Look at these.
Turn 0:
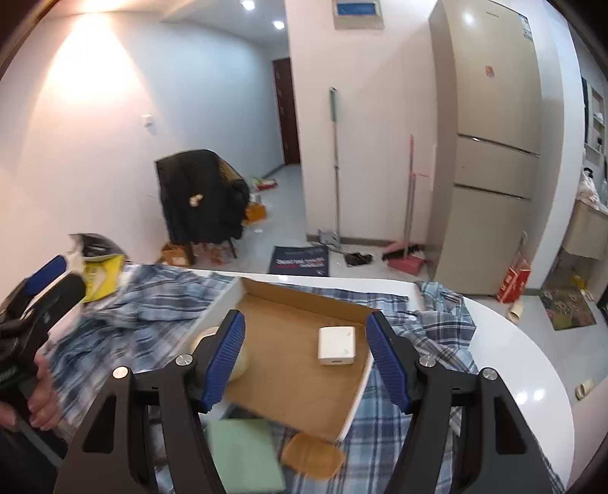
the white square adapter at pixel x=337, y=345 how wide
Approx. 1.9 in
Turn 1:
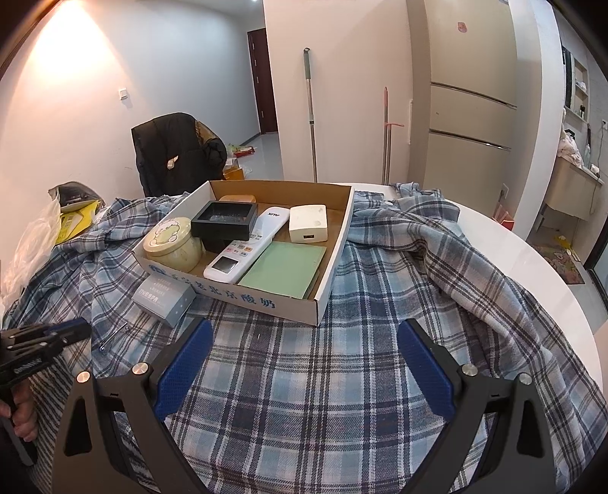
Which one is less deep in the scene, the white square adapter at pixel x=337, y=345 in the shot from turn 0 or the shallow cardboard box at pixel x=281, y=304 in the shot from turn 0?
The white square adapter
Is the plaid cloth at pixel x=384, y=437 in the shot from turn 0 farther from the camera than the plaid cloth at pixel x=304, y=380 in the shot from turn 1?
Yep
